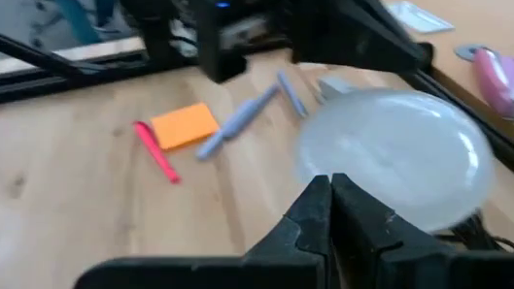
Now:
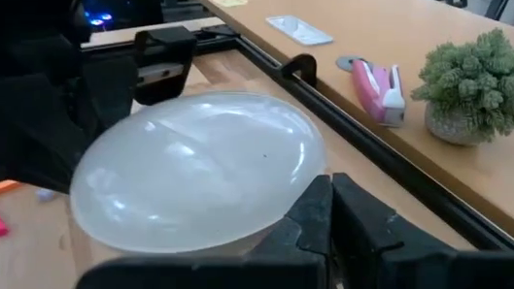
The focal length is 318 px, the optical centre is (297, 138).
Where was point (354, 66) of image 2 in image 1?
[476, 55]
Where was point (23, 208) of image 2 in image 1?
[187, 165]
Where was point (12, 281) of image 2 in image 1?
[184, 219]
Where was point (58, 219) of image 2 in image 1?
[211, 177]
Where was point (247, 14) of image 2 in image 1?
hidden
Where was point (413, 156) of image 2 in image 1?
out of view
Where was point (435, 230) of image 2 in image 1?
out of view
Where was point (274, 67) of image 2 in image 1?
hidden
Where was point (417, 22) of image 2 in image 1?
out of view
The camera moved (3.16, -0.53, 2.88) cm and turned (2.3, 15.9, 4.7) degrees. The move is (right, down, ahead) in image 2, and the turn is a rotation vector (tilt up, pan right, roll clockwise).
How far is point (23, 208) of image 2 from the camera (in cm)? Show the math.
Same point in image 1: (187, 165)
Lens distortion: small
Without the rotation = (187, 165) rotated by (-2.3, -15.9, -4.7) degrees = (77, 197)
Disparity in x = 77 - 23 = 54 px
Pixels from centre = 77 - 297 = -220 px
Depth = (focal length · move right - pixels from centre · move ahead) / disparity = (318 · 3.16 - (-220) · 2.88) / 54 = (1004.88 - (-633.6)) / 54 = 1638.48 / 54 = 30.3 cm
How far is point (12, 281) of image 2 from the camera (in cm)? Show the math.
Same point in image 1: (184, 219)
Lens distortion: small
Without the rotation = (184, 219) rotated by (-2.3, -15.9, -4.7) degrees = (78, 261)
Disparity in x = 78 - 12 = 66 px
Pixels from centre = 78 - 297 = -219 px
Depth = (focal length · move right - pixels from centre · move ahead) / disparity = (318 · 3.16 - (-219) · 2.88) / 66 = (1004.88 - (-630.72)) / 66 = 1635.6 / 66 = 24.8 cm
